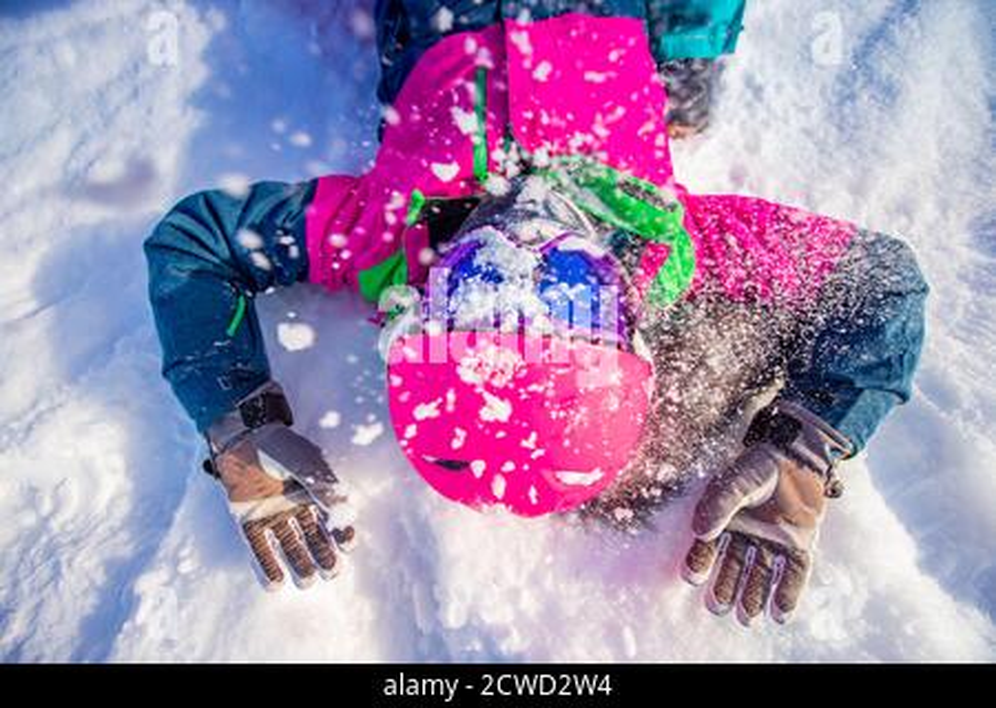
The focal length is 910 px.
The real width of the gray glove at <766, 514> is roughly 4 in.
